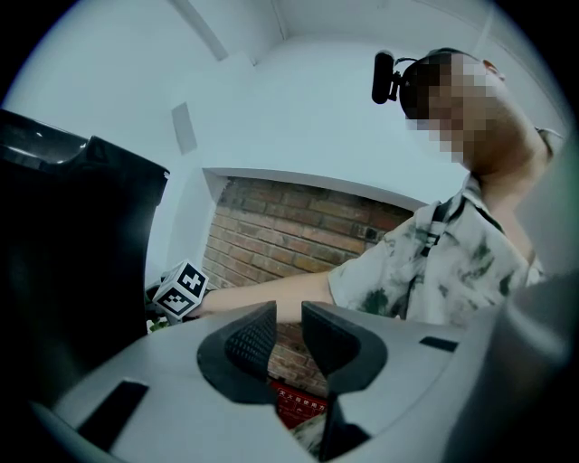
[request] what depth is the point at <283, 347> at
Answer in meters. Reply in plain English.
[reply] Seen from the camera, the point at <283, 347> lies at a depth of 0.485 meters.
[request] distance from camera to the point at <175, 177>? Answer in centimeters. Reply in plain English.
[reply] The point at <175, 177> lies at roughly 51.0 centimeters from the camera.
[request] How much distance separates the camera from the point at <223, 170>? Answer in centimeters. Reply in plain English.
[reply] The point at <223, 170> appears at a camera distance of 53.4 centimeters.
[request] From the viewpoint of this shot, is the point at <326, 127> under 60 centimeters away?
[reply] Yes
